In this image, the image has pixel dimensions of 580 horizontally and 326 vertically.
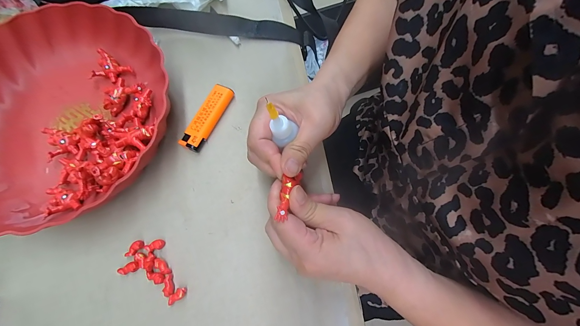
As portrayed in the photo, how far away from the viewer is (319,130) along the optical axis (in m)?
0.212

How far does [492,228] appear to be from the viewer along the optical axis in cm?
17.6

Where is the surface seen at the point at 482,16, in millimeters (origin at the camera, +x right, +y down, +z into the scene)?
(119, -91, 158)

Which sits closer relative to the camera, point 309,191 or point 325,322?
point 325,322

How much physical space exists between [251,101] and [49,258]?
255mm

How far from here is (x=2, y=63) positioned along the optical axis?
0.298 meters

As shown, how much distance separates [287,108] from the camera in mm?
218

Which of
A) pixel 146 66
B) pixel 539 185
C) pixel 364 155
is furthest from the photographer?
pixel 364 155

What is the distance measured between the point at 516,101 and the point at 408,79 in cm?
8.9

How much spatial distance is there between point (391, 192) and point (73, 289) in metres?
0.322

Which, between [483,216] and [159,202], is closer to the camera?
[483,216]

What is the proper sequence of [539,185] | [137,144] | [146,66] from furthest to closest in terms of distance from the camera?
[146,66] > [137,144] > [539,185]

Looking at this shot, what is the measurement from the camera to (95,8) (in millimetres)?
285

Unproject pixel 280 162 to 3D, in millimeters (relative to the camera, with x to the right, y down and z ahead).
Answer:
(-8, 0, 209)

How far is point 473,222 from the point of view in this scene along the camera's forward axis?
18.9 centimetres

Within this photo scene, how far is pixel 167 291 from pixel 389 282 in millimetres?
191

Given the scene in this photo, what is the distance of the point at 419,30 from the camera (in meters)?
0.213

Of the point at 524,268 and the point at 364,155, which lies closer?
the point at 524,268

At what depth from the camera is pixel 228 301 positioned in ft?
0.749

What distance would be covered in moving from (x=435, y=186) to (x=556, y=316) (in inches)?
4.10

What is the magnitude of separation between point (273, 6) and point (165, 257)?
33.2 centimetres

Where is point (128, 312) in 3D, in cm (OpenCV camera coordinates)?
(-14.7, 13.6, 23.1)

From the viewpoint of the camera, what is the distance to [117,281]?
0.238 m
